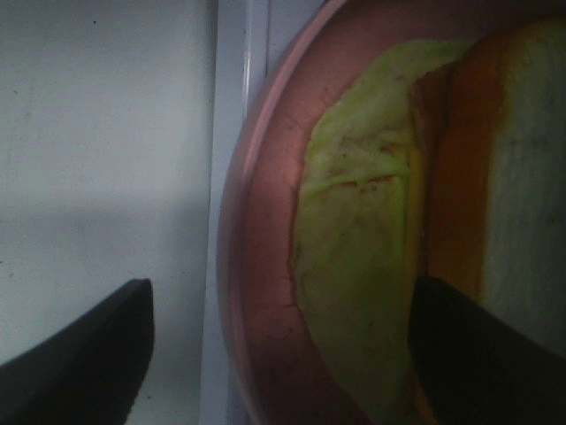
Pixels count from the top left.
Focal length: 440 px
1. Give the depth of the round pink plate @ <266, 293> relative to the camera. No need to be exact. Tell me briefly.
From the lens, the round pink plate @ <266, 293> is about 15 centimetres away.
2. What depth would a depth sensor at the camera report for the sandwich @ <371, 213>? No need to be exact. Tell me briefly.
Seen from the camera, the sandwich @ <371, 213> lies at a depth of 16 centimetres.
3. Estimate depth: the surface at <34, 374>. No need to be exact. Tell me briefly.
In camera coordinates, the surface at <34, 374> has a depth of 7 centimetres.
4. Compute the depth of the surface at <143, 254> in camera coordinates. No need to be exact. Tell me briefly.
The camera sees the surface at <143, 254> at a depth of 19 centimetres.
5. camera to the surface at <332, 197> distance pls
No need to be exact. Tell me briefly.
In camera coordinates, the surface at <332, 197> has a depth of 16 centimetres.
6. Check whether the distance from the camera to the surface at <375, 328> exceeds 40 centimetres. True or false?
False.
